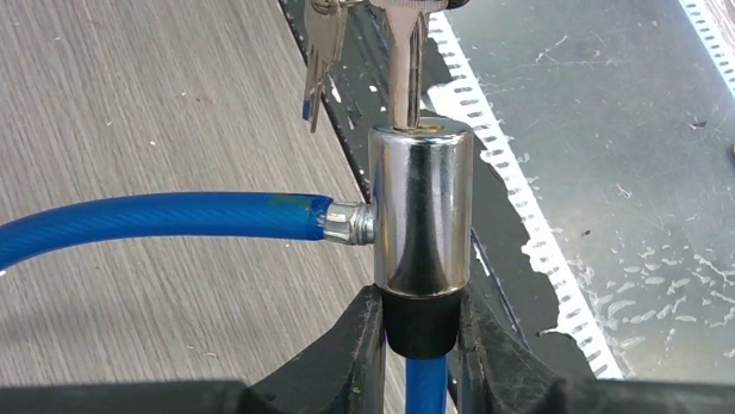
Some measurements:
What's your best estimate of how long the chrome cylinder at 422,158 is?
41 mm end to end.
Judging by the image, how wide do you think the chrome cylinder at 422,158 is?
Close to 23 mm.
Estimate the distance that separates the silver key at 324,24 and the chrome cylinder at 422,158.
About 36 mm.
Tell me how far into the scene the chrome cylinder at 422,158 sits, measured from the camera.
Around 111 mm.
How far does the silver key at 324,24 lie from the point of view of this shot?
Around 112 mm.
